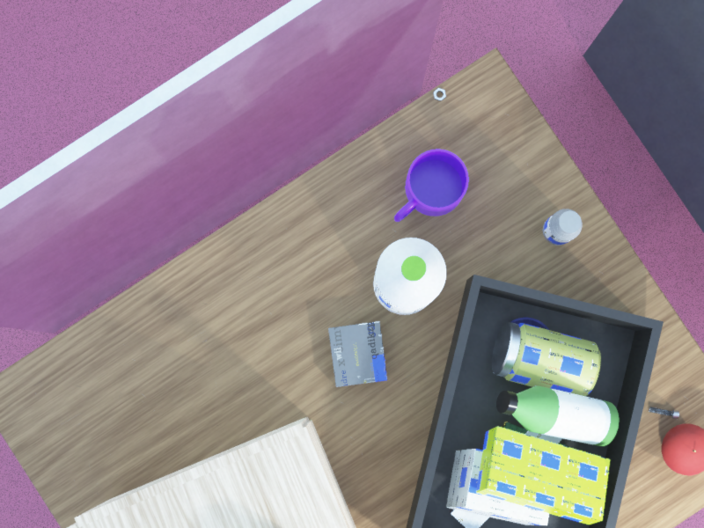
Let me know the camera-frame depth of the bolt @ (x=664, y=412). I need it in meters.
~2.00 m
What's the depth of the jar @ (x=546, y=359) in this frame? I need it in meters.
~1.90 m
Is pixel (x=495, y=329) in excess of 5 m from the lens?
no
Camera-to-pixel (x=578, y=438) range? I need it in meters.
~1.90 m
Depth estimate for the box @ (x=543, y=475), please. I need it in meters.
~1.85 m
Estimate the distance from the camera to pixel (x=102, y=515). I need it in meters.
~1.74 m
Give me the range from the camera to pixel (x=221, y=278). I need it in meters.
~2.02 m
